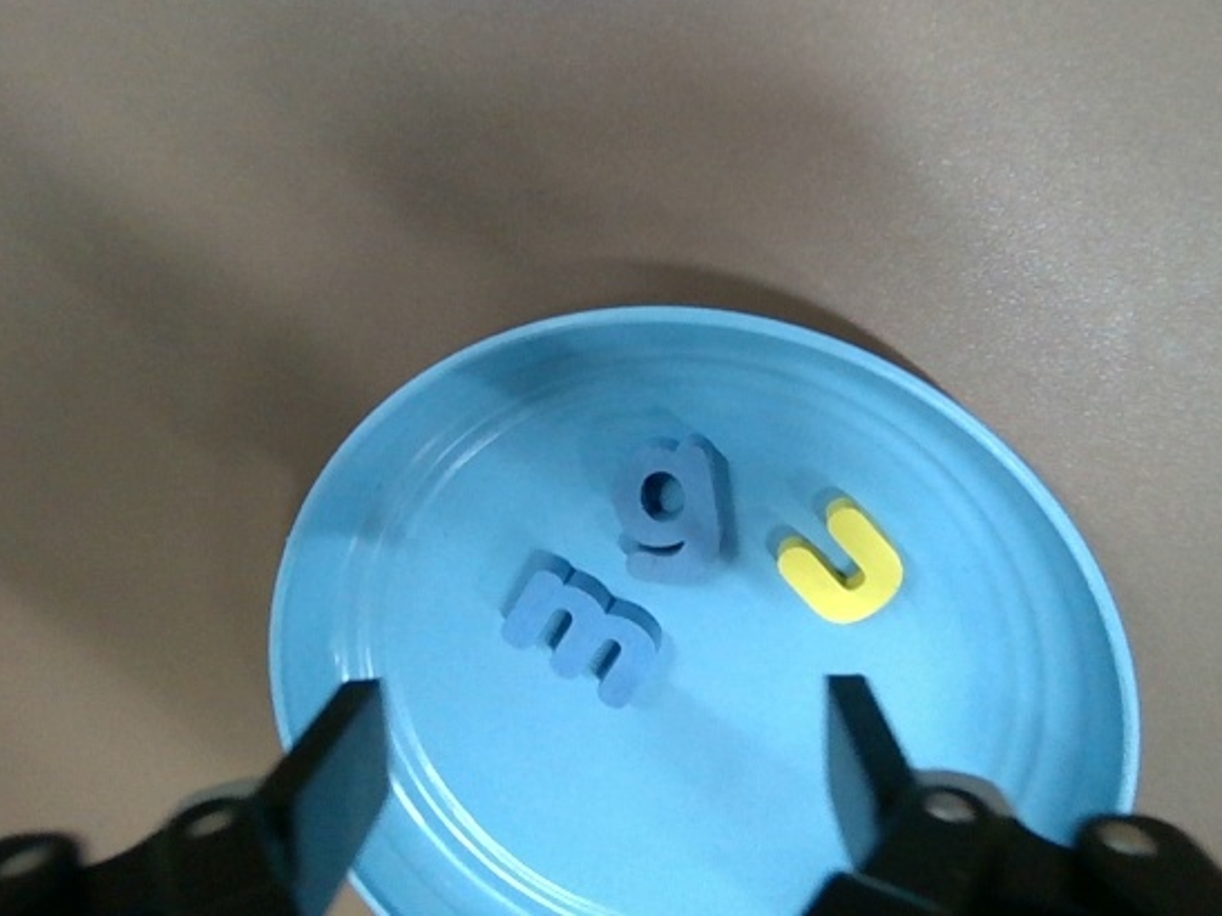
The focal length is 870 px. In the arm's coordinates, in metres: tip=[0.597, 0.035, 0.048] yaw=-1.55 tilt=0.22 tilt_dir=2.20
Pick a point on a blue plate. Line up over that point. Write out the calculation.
Blue plate: at (541, 798)
Going straight down, the gripper lands at: (652, 584)
Offset right in the picture ≈ -0.030 m
Offset up in the picture ≈ -0.063 m
Picture right, in the arm's axes = (cos(yaw), sin(yaw)) = (cos(-1.55), sin(-1.55)) = (0.021, -1.000)
Picture up, in the arm's axes = (-sin(yaw), cos(yaw)) = (1.000, 0.021)
Move = offset right * picture right + offset up * picture up = -0.030 * (0.021, -1.000) + (-0.063) * (1.000, 0.021) = (-0.064, 0.029) m
Target = tip + move = (0.597, 0.035) + (-0.064, 0.029) = (0.533, 0.064) m
Length of the move = sqrt((-0.064)^2 + 0.029^2) = 0.070 m
Lined up before moving (within 0.02 m)? 0.070 >= 0.02, so no
